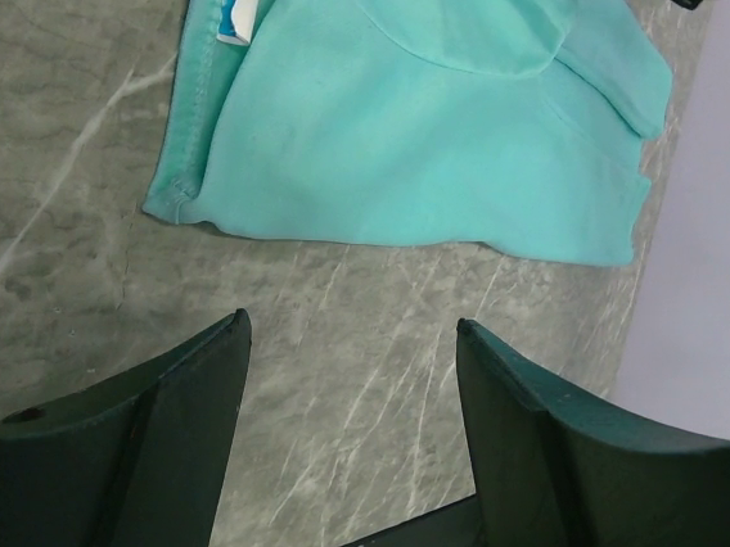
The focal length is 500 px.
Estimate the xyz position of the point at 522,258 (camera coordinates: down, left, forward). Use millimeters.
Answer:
(-13, -134, 425)

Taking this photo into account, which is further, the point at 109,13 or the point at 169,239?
the point at 169,239

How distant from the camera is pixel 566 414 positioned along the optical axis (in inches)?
3.09

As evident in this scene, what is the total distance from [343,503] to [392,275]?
5.76 inches

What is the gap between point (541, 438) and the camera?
7.4 centimetres

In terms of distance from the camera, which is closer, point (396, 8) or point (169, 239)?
point (169, 239)

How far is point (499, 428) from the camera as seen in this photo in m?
0.099

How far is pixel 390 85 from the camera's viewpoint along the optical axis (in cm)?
24.4

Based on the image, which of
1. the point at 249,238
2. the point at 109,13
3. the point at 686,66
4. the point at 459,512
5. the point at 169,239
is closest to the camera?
the point at 109,13

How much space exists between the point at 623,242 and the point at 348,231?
0.449 m

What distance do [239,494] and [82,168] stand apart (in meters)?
0.170

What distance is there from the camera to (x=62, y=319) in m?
0.175

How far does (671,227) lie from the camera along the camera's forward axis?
2.435 ft

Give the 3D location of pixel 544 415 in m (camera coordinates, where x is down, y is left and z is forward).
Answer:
(0.022, -0.028, 0.078)

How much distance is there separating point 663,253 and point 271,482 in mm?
705

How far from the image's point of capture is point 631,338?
760 mm

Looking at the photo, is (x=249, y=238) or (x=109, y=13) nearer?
(x=109, y=13)

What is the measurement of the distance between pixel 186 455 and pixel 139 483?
0.021 m

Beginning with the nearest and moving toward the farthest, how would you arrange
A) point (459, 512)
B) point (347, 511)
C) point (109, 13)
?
point (109, 13)
point (347, 511)
point (459, 512)

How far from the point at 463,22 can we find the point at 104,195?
0.207m

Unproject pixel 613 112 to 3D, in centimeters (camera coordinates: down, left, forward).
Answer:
(-16.6, -25.6, 50.8)

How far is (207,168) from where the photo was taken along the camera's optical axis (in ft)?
0.588

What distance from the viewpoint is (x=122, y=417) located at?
77mm
